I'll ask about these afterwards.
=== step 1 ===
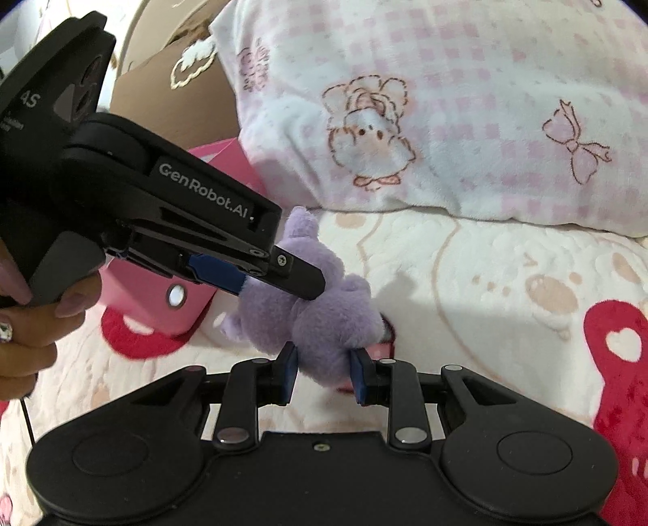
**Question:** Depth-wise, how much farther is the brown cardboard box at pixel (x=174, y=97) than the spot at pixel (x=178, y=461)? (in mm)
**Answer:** about 413 millimetres

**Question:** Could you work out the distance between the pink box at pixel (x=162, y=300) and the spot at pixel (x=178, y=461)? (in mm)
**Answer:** about 236 millimetres

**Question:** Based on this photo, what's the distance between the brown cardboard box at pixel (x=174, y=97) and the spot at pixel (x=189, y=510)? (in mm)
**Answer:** about 636 millimetres

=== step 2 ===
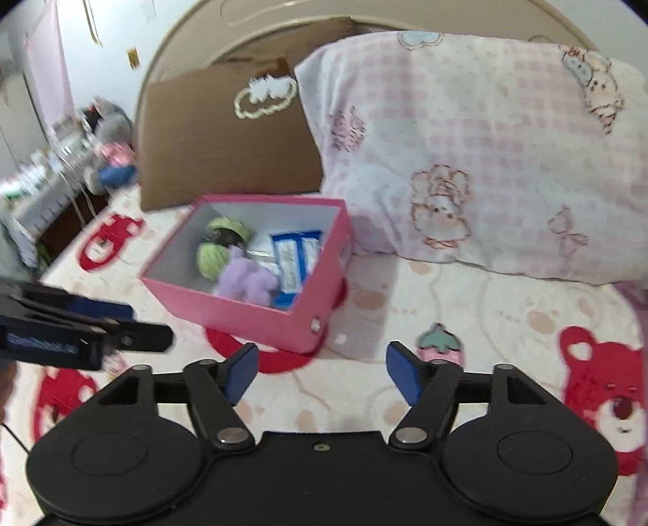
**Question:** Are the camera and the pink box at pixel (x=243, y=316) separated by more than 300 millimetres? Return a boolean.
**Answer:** true

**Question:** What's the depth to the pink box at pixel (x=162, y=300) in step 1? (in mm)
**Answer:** about 250 millimetres

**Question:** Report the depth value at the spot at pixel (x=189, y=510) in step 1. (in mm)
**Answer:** about 36 millimetres

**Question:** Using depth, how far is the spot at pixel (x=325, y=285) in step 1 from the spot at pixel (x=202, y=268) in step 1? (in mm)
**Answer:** about 77 millimetres

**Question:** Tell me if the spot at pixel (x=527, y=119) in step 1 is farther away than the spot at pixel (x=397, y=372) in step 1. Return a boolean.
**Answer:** true

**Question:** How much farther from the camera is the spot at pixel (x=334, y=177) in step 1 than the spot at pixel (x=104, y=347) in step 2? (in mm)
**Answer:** 196 millimetres

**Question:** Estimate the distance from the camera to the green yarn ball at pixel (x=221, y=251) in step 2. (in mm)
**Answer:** about 487 millimetres

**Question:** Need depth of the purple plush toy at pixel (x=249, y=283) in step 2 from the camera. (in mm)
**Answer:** about 449 millimetres

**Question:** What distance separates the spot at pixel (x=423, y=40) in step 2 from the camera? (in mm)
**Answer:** about 341 millimetres

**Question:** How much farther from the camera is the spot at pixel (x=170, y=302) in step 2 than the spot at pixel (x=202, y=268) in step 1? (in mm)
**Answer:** 278 millimetres

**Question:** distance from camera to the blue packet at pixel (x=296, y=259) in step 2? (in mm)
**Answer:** about 470 millimetres

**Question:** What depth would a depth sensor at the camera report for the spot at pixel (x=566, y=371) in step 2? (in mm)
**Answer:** about 295 millimetres

